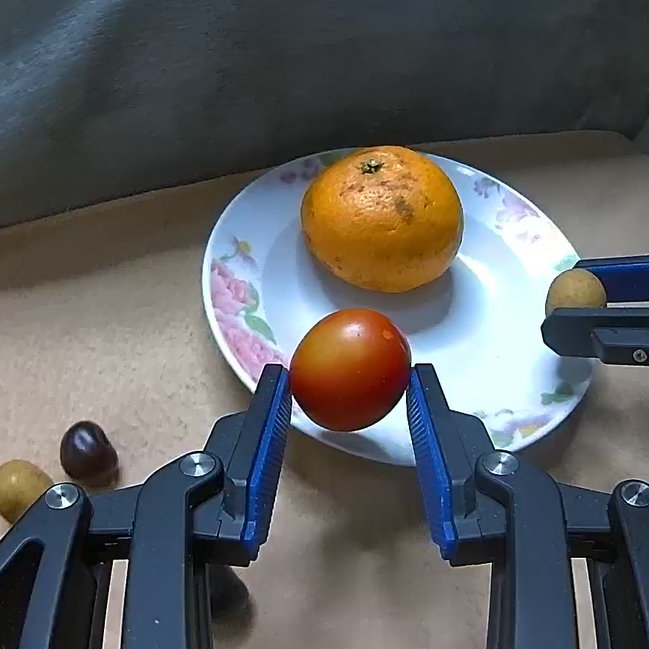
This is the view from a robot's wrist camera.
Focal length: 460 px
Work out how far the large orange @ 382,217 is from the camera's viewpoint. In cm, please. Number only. 18.0
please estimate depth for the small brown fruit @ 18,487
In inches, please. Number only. 4.4
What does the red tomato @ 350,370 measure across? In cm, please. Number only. 3.3
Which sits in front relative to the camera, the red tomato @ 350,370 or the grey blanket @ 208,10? red tomato
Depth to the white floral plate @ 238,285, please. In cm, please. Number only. 18.5
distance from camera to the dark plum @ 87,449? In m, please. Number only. 0.133
